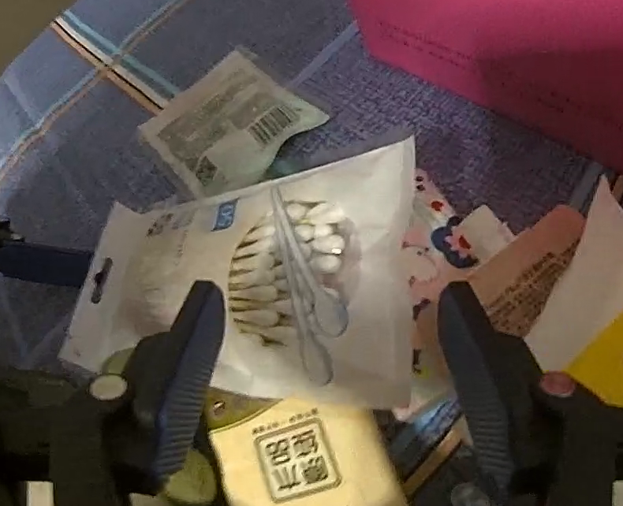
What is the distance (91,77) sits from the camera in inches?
11.90

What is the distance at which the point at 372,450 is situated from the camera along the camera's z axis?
5.24 inches

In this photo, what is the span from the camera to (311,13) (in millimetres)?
256

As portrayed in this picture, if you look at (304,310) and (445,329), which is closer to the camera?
(445,329)

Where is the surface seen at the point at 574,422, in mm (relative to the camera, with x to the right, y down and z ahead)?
(42, 29, 68)

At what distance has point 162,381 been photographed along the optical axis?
8.2 cm

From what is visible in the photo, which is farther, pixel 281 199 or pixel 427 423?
pixel 281 199

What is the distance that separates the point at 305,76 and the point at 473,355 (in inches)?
7.24

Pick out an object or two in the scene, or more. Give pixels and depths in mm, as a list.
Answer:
- pink box (583, 9): 108 mm
- cream tissue pack (308, 488): 134 mm
- swab bag (267, 273): 162 mm

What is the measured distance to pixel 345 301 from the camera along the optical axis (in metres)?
0.147

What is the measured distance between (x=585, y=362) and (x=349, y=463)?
0.071m

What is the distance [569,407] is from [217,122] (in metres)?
0.213

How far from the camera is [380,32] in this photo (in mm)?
198

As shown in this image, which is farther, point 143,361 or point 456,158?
point 456,158

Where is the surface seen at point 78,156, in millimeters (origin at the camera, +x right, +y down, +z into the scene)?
(-140, -53, 263)

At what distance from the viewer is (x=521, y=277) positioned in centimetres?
13.3

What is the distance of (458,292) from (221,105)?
0.181 meters

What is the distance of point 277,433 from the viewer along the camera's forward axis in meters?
0.144
